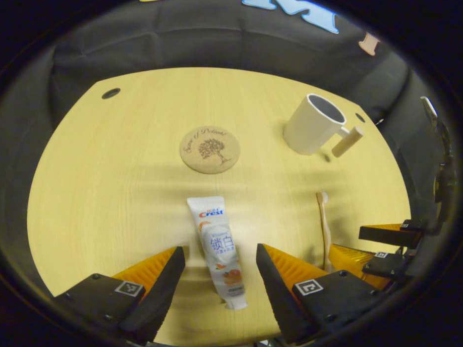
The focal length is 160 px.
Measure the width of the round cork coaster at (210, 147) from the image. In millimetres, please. 93 mm wide.
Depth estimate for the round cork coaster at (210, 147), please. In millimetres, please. I'd say 243 mm.
